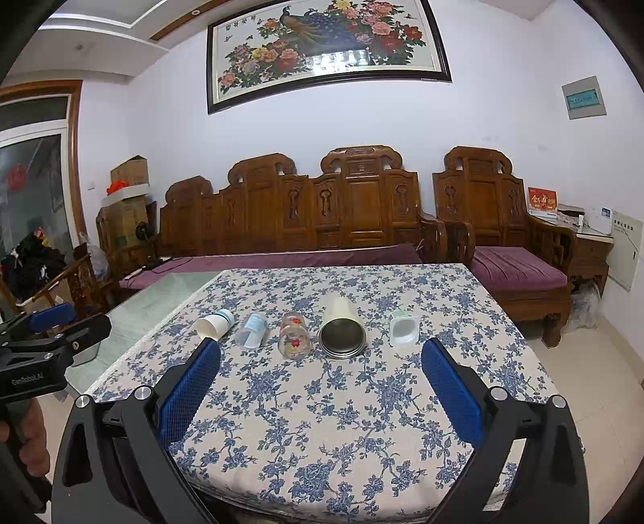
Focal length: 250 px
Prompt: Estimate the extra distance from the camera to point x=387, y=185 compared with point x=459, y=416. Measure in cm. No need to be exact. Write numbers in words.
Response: One hundred thirty-nine centimetres.

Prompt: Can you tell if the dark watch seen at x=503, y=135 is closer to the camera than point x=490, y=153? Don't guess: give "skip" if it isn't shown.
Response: skip

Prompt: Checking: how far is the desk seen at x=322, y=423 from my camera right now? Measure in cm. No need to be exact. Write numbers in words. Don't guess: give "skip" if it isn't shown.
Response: Thirty-three centimetres.

